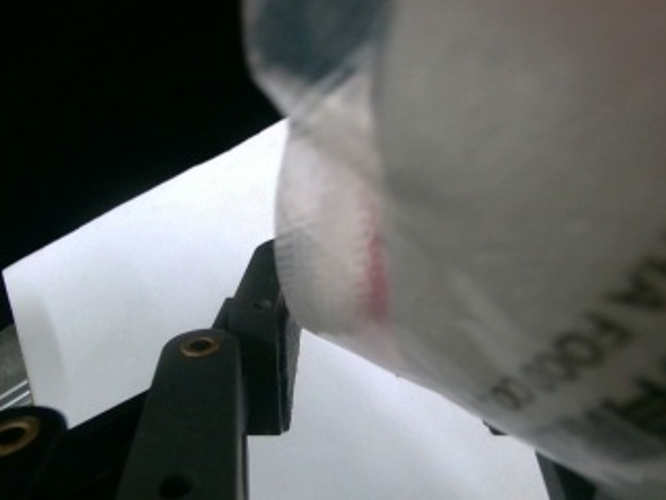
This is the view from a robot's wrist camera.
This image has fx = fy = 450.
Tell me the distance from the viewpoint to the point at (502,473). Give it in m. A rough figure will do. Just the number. 0.19
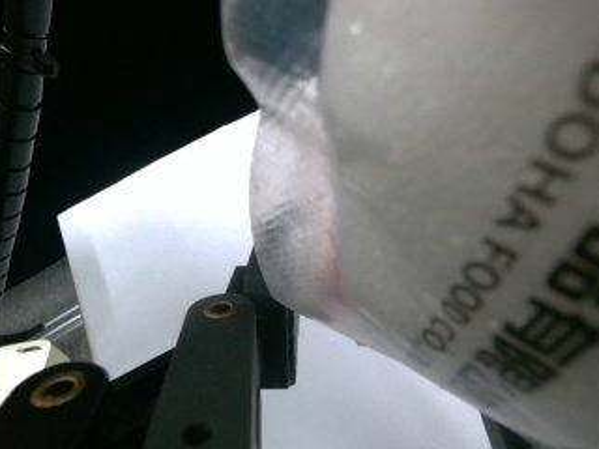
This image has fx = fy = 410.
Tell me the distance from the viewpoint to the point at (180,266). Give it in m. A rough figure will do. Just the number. 0.31
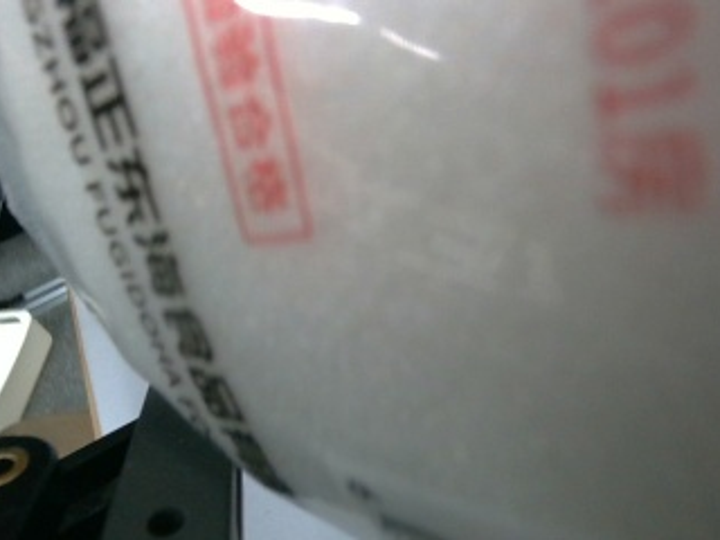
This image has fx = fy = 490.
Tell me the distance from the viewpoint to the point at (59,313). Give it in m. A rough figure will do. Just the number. 1.15
